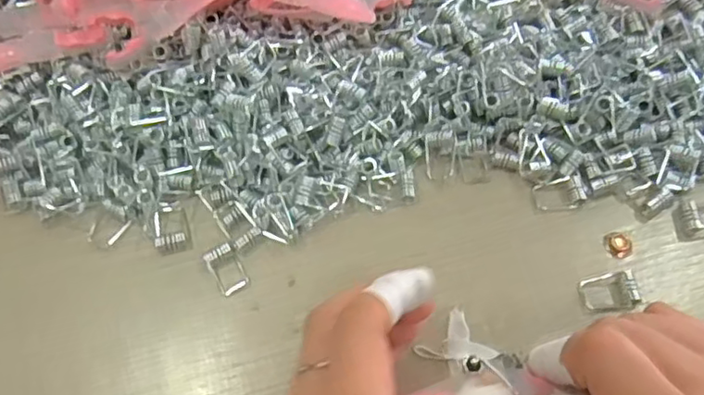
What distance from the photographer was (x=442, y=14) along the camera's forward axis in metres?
0.339

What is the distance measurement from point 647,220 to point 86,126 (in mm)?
271

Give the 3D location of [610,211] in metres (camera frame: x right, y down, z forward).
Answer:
(0.119, 0.006, 0.285)

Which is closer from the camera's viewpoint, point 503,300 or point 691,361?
point 691,361

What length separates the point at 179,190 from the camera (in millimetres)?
300

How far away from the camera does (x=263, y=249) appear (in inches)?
11.27

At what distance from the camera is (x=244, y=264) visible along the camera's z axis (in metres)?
0.282

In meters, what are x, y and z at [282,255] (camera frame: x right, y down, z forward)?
(-0.031, 0.027, 0.283)

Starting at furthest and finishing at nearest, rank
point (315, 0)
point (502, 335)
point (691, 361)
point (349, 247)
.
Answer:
point (315, 0) > point (349, 247) > point (502, 335) > point (691, 361)

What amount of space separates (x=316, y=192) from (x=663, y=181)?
158mm

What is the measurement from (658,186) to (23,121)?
31.0 cm

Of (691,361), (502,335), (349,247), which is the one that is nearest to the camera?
(691,361)

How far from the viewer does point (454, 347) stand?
0.843 feet

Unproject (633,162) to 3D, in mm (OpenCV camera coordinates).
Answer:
(130, -16, 288)

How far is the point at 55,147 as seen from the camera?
30.7cm

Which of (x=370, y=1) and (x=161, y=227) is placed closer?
(x=161, y=227)

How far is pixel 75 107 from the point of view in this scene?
31.1cm

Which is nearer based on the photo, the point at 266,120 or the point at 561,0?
the point at 266,120

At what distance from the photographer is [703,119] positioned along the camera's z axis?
29.7 centimetres

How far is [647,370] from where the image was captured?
0.623 feet

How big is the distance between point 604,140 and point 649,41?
0.231 feet

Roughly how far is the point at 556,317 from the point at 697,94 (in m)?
0.135

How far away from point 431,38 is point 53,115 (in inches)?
7.85
